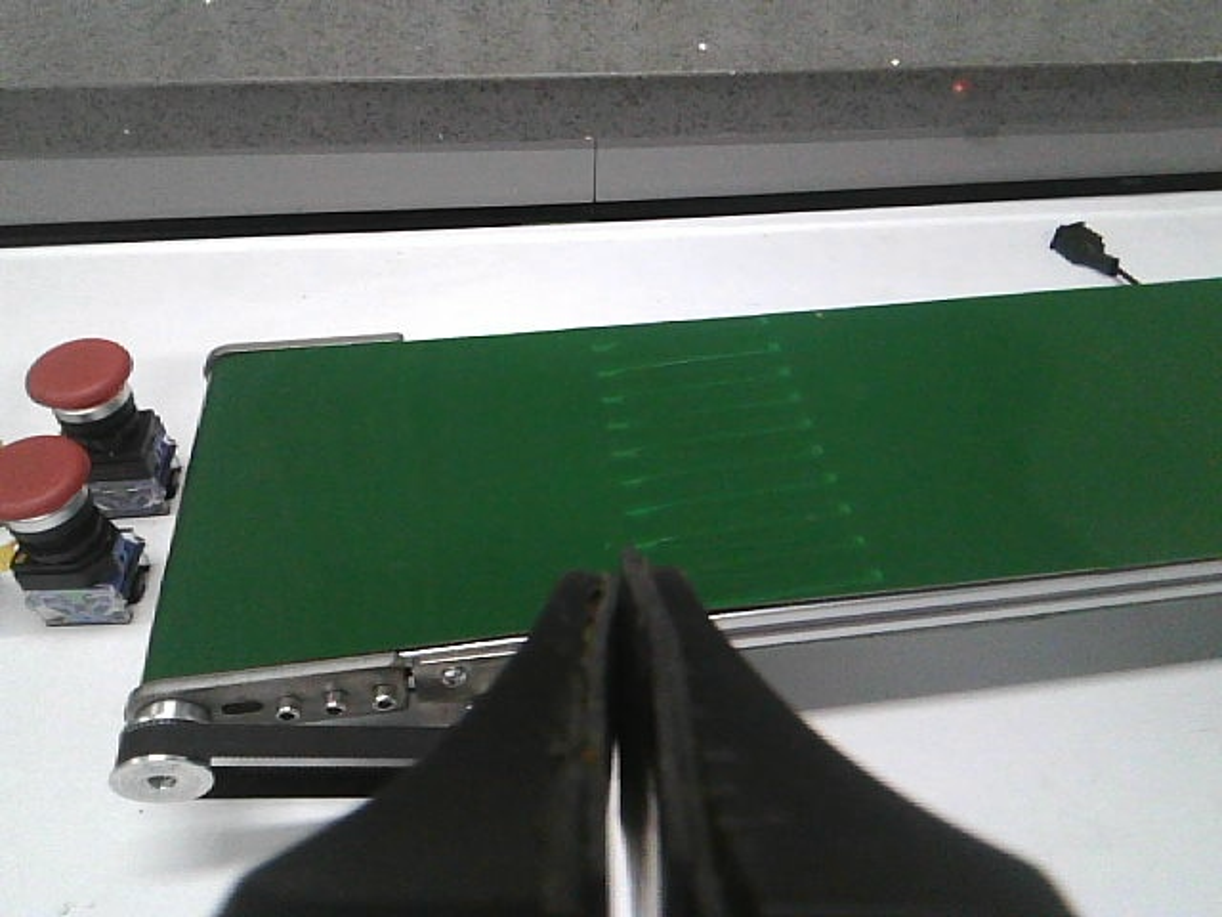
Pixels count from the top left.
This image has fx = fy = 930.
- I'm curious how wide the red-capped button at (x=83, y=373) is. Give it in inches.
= 1.5
